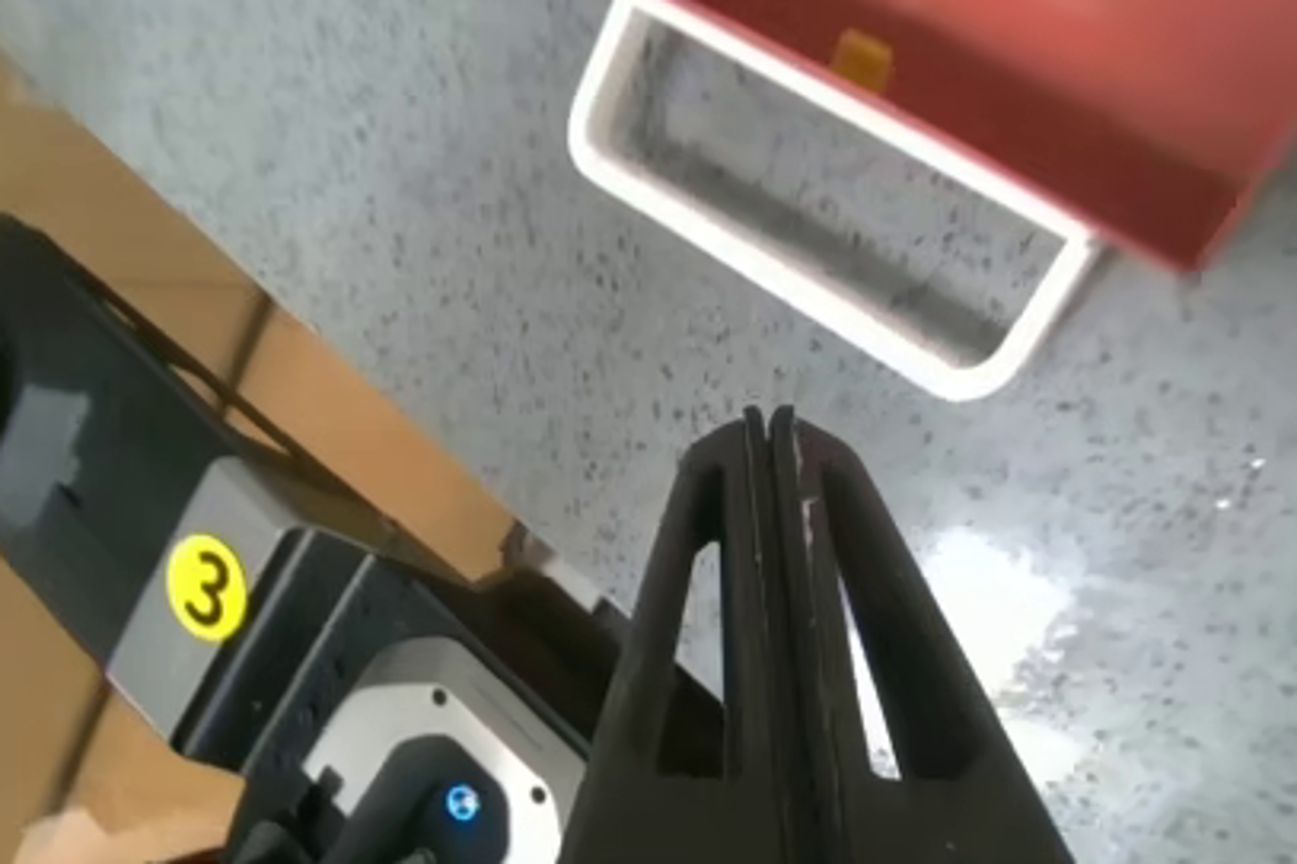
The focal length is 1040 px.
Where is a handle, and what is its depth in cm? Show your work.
Location: (858, 314)
Endpoints: (590, 57), (1046, 331)
Apparent size = sqrt((1046 - 590)^2 + (331 - 57)^2) = 532 px
True size ≈ 14.8 cm
Distance from the camera = focal length * true size / apparent size = 1040 * 14.8 / 532 = 28.9 cm
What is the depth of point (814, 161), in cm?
30.5
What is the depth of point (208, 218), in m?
0.42
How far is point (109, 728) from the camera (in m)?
1.86
